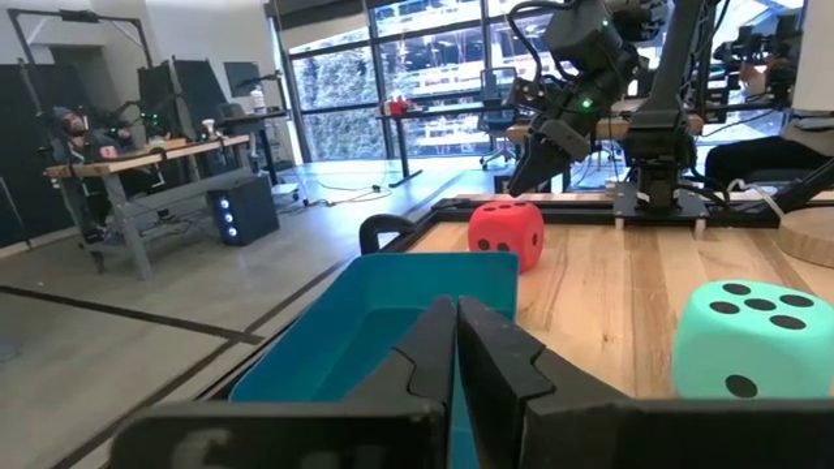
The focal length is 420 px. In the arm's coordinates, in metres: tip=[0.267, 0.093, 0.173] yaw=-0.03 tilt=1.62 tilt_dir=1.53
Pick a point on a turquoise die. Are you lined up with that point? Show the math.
Turquoise die: at (753, 336)
Spot straight below the gripper: below the image
Gap right in the image ≈ 0.185 m
Gap up in the image ≈ 0.131 m
Image right, in the arm's axes = (cos(yaw), sin(yaw)) = (cos(-0.03), sin(-0.03)) = (1.000, -0.030)
Image up, in the arm's axes = (-sin(yaw), cos(yaw)) = (0.030, 1.000)
Move = gap right × image right + gap up × image up = 0.185 × (1.000, -0.030) + 0.131 × (0.030, 1.000) = (0.189, 0.125) m
Target = tip + move = (0.267, 0.093) + (0.189, 0.125) = (0.456, 0.218) m
Distance to move = √(0.189² + 0.125²) = 0.227 m
Lined up (within 0.02 m)? 0.227 ≥ 0.02, so no
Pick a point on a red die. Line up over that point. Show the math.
Red die: at (504, 222)
Spot straight below the gripper: below the image
Gap right in the image ≈ 0.085 m
Gap up in the image ≈ 0.420 m
Image right, in the arm's axes = (cos(yaw), sin(yaw)) = (cos(-0.03), sin(-0.03)) = (1.000, -0.030)
Image up, in the arm's axes = (-sin(yaw), cos(yaw)) = (0.030, 1.000)
Move = gap right × image right + gap up × image up = 0.085 × (1.000, -0.030) + 0.420 × (0.030, 1.000) = (0.098, 0.417) m
Target = tip + move = (0.267, 0.093) + (0.098, 0.417) = (0.365, 0.510) m
Distance to move = √(0.098² + 0.417²) = 0.428 m
Already lined up (within 0.02 m)? 0.428 ≥ 0.02, so no
